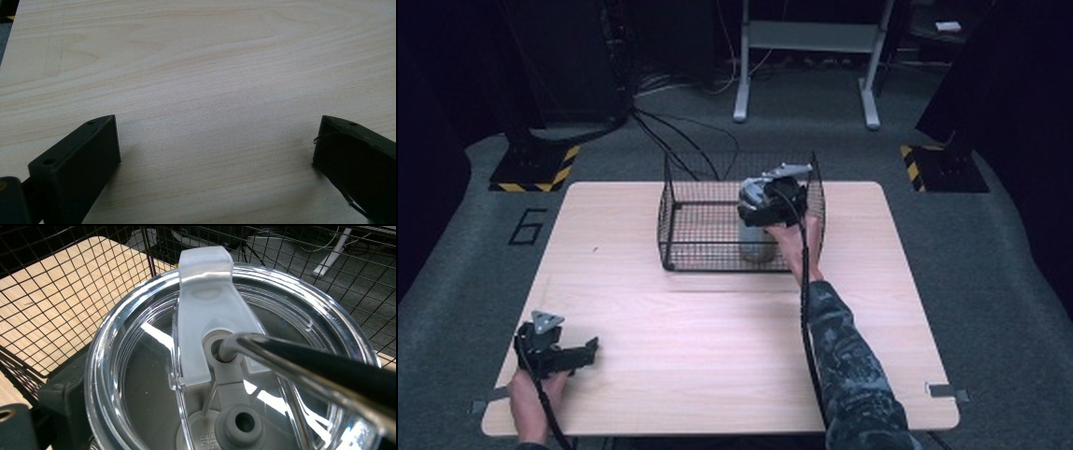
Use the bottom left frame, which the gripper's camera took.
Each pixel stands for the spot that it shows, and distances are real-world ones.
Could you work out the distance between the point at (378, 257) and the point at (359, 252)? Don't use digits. fifteen centimetres
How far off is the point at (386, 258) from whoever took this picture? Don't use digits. one hundred fifty-three centimetres
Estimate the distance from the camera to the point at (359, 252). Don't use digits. one hundred fifty-three centimetres
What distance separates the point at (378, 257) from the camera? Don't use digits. one hundred fifty-four centimetres
